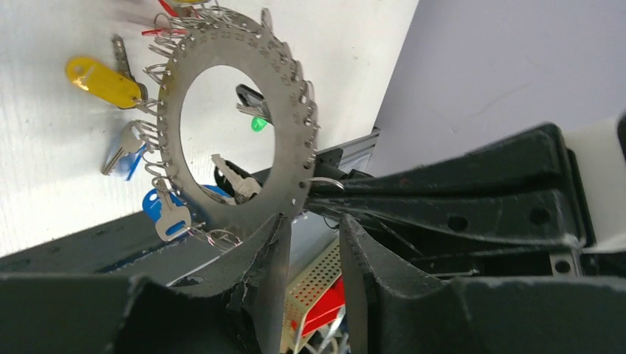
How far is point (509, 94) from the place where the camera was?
66.0 cm

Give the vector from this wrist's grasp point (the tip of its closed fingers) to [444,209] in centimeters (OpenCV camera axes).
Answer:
(6.6, -0.3, 1.4)

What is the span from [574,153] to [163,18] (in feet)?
0.97

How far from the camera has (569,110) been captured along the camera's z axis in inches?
24.30

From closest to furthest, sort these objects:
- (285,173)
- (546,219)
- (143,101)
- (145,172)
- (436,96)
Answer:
(546,219), (285,173), (143,101), (145,172), (436,96)

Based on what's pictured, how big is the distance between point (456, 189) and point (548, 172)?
0.04 metres

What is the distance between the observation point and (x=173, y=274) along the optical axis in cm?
42.9

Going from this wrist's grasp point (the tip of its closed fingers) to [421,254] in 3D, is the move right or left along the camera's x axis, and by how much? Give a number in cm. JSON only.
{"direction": "right", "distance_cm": 6.5}

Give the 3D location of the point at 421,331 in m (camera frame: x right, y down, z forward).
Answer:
(0.013, 0.020, 0.041)

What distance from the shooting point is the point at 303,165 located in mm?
172

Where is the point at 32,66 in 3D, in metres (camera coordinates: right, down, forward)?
(-0.182, -0.073, 0.202)

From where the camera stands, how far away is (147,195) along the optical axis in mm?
326

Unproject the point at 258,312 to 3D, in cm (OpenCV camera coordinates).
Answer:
(-1.3, 2.9, 7.0)

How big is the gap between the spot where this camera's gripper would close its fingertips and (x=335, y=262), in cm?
71.3

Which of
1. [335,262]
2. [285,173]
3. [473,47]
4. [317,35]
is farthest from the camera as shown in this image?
[335,262]

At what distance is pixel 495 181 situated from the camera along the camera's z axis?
0.510 feet

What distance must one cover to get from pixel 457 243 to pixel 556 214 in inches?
2.17

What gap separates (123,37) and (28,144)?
102mm

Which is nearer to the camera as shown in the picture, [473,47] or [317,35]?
[317,35]

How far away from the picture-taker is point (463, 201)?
160 millimetres

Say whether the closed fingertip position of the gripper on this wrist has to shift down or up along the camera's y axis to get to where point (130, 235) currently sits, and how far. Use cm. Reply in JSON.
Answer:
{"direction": "down", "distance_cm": 4.1}

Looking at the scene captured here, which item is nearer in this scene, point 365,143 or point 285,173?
point 285,173

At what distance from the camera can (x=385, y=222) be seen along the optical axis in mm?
194

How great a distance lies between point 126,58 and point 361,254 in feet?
0.82

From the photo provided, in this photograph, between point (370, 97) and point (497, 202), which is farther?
point (370, 97)

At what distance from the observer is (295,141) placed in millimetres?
168

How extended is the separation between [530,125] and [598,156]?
24.28 inches
